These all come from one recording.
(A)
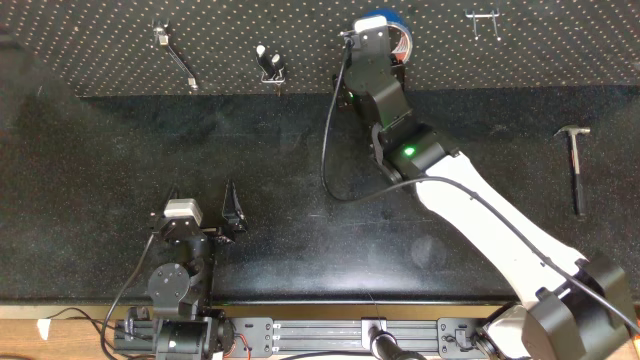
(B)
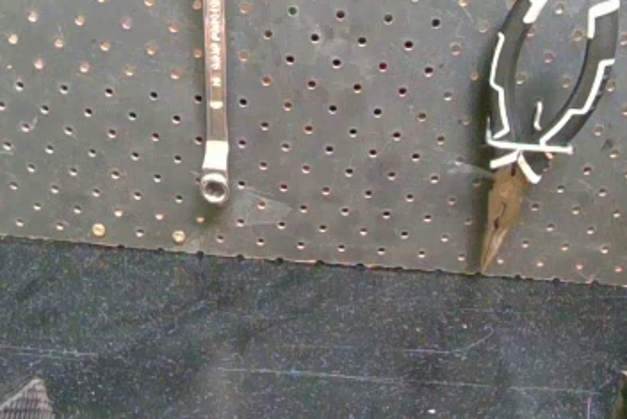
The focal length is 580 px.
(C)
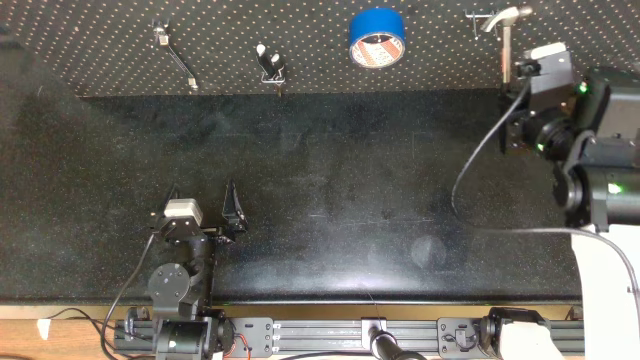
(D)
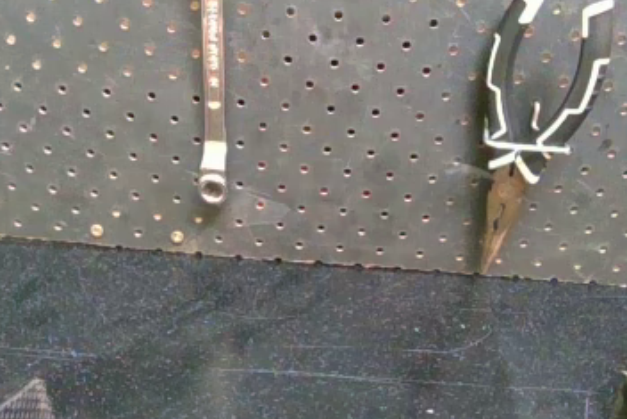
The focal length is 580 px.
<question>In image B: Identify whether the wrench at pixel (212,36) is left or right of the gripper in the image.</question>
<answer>left</answer>
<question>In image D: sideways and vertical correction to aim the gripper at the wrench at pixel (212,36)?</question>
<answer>left by 72 millimeters, then up by 13 millimeters</answer>
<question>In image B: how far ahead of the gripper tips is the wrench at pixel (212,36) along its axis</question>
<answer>240 millimeters</answer>
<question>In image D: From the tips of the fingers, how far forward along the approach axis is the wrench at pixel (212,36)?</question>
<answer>240 millimeters</answer>
